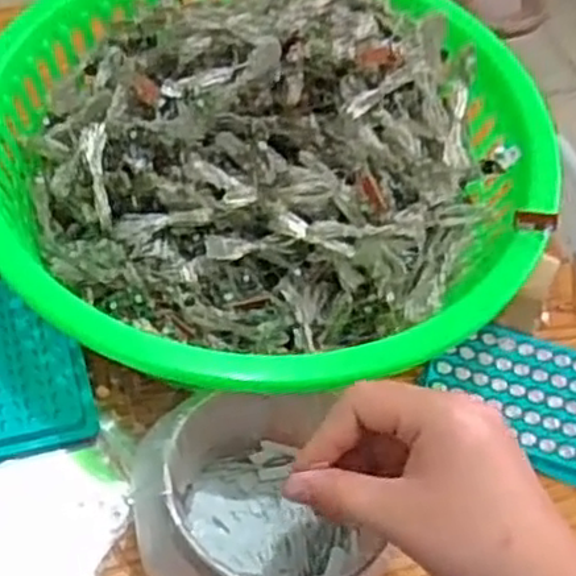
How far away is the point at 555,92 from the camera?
1564 mm

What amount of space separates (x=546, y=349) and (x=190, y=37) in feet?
0.953

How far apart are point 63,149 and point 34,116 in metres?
0.037

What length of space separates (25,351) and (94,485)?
3.78 inches

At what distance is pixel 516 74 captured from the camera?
543 millimetres

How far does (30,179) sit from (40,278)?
0.114 meters

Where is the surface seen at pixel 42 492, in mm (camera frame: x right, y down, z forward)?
(-139, 116, 466)

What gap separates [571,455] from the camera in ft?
1.740

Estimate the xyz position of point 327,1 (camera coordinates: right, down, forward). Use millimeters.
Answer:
(19, -161, 531)

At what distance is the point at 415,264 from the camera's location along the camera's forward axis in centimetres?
49.3

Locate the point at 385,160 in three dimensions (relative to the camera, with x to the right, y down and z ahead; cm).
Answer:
(5.1, -6.8, 50.2)

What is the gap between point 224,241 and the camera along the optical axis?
0.501 m

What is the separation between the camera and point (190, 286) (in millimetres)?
491

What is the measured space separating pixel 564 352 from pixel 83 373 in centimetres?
30.1

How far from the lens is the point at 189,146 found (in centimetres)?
52.2

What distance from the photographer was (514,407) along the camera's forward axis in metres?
0.543

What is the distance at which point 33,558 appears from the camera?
17.48 inches
